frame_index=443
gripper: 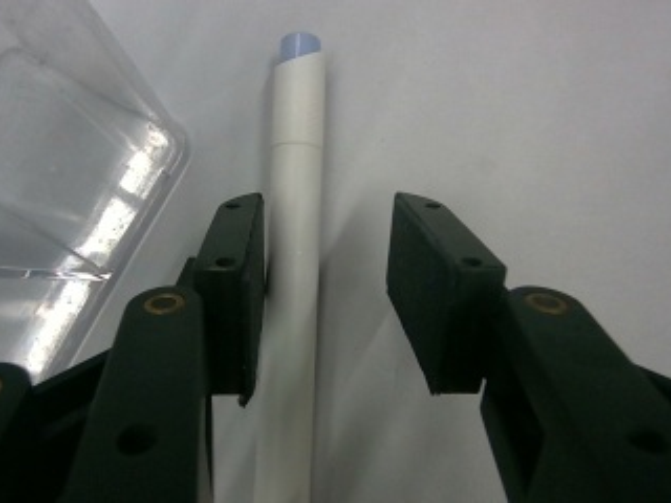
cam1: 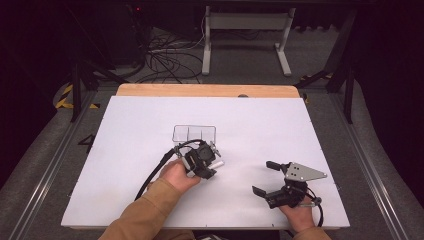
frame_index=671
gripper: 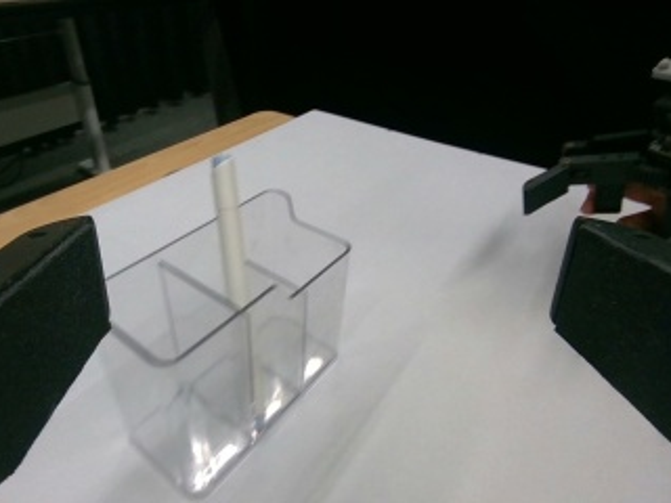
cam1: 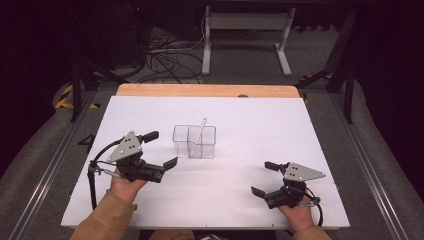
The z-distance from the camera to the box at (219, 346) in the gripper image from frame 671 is 181 millimetres.
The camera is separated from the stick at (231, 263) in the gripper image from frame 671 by 247 millimetres.
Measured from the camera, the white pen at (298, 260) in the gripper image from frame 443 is 106 millimetres away.
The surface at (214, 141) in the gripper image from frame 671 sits 624 millimetres from the camera.
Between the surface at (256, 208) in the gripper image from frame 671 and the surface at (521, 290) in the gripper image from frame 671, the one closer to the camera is the surface at (256, 208) in the gripper image from frame 671.
